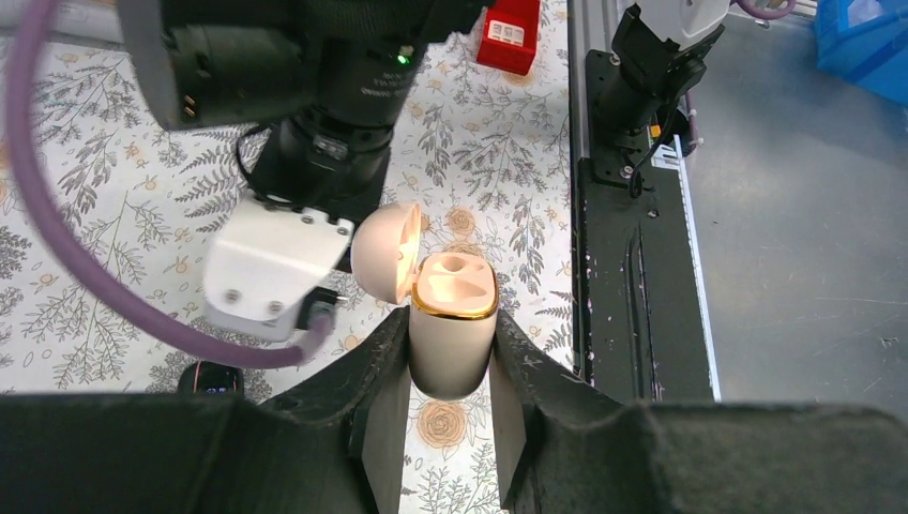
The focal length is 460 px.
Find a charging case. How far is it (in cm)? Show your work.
Position in the image: (449, 284)
Opposite edges: (385, 206), (483, 377)
Apparent span = sqrt((483 - 385)^2 + (377 - 206)^2) = 197 px
Real span ≈ 5.1 cm
Depth = focal length * real span / apparent span = 460 * 5.1 / 197 = 11.9 cm
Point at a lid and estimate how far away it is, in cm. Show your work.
Position in the image: (386, 240)
Opposite edges: (378, 298), (390, 203)
Apparent span = sqrt((390 - 378)^2 + (298 - 203)^2) = 96 px
Real span ≈ 2.5 cm
Depth = focal length * real span / apparent span = 460 * 2.5 / 96 = 12.0 cm
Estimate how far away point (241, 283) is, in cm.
21.4
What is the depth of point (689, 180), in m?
0.53
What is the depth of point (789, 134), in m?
0.60
